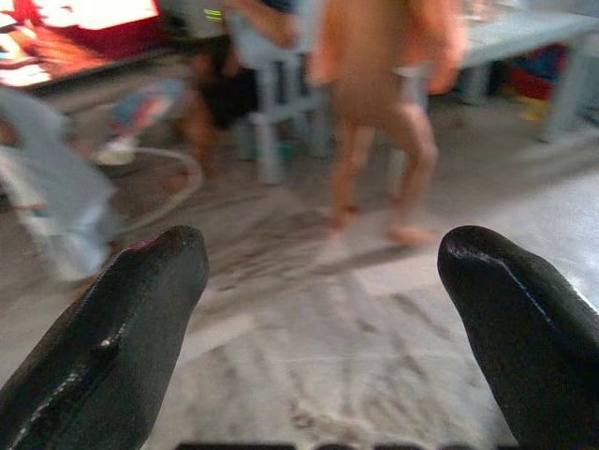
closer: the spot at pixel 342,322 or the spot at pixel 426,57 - The spot at pixel 426,57.
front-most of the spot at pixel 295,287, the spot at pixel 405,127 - The spot at pixel 405,127.
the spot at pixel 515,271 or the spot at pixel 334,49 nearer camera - The spot at pixel 515,271.
